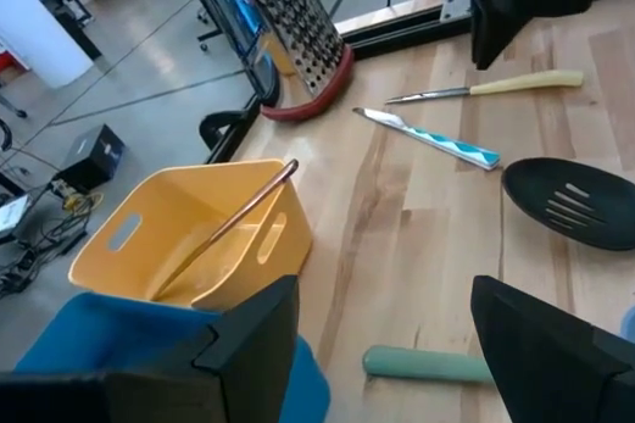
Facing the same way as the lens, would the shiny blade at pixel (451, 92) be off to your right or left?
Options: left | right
right

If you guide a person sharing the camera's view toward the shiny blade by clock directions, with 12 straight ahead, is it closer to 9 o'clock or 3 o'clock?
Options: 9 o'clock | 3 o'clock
3 o'clock

